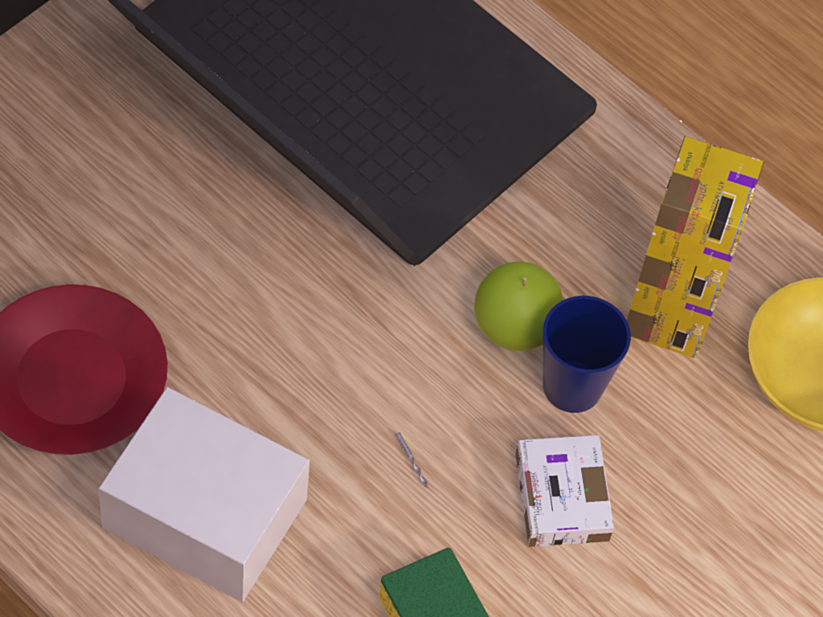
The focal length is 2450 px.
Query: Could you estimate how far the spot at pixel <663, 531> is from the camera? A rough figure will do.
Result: approximately 202 cm
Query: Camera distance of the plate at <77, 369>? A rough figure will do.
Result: approximately 205 cm
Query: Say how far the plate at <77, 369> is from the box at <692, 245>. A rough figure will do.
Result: approximately 52 cm
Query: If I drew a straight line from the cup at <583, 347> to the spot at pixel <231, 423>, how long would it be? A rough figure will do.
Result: approximately 32 cm
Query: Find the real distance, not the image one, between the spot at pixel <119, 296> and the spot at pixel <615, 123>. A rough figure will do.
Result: approximately 48 cm
